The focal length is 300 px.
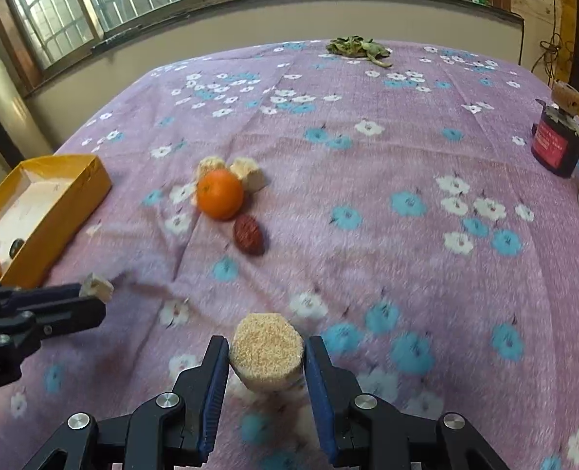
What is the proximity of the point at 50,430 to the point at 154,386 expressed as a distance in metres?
0.094

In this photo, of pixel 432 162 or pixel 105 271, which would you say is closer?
pixel 105 271

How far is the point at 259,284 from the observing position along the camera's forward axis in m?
0.173

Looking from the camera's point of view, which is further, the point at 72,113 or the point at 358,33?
the point at 72,113

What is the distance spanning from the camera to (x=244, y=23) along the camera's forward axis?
3.358 ft

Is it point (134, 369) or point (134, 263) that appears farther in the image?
point (134, 263)

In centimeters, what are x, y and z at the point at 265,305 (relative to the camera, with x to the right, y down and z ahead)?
(-1.3, 3.9, 16.3)

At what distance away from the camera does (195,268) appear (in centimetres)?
18.8

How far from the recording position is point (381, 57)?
0.434 meters

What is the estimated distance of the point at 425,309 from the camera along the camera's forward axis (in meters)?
0.149

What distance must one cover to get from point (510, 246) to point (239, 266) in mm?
186

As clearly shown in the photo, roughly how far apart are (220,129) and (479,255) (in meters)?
0.279

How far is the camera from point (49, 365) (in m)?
0.148

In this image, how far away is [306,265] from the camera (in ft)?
0.583

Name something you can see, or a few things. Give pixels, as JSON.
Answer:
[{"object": "red canister", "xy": [557, 147]}]

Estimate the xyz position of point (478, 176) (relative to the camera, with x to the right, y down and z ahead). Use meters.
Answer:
(0.160, -0.053, 0.214)

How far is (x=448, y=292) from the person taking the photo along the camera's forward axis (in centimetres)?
15.3

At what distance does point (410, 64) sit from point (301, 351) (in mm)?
483
